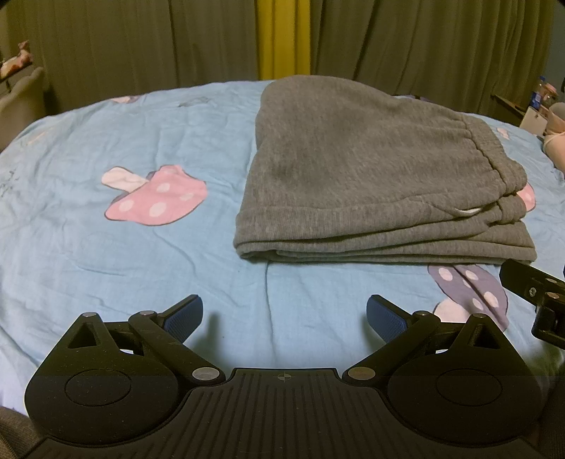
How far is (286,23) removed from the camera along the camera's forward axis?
826 mm

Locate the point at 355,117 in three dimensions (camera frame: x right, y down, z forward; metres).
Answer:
(0.075, -0.128, 0.264)

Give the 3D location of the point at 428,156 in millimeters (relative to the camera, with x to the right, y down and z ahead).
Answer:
(137, -75, 224)

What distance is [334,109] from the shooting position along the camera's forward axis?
9.88 inches

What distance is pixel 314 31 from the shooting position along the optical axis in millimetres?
882

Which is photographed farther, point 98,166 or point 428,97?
point 428,97

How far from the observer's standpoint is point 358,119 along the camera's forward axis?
26.5cm

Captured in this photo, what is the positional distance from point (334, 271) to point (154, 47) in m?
1.297

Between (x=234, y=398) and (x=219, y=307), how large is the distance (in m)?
0.129

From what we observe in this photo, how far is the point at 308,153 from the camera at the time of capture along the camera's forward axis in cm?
21.8

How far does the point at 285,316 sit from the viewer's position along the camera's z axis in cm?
17.4

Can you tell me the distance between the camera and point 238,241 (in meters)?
0.191

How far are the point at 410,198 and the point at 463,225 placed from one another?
57 mm

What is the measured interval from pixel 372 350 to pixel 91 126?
552 millimetres

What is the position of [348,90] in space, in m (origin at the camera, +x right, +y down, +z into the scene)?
(0.072, -0.168, 0.271)

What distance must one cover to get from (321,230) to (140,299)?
141mm

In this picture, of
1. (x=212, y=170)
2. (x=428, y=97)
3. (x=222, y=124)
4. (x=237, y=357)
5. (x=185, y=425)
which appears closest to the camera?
(x=185, y=425)

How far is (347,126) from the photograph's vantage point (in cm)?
25.5

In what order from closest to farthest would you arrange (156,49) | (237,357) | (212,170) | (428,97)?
(237,357)
(212,170)
(156,49)
(428,97)

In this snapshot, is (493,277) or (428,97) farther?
(428,97)

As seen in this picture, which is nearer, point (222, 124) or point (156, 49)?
point (222, 124)

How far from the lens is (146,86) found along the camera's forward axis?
1029 millimetres

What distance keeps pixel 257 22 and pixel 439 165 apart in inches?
41.94
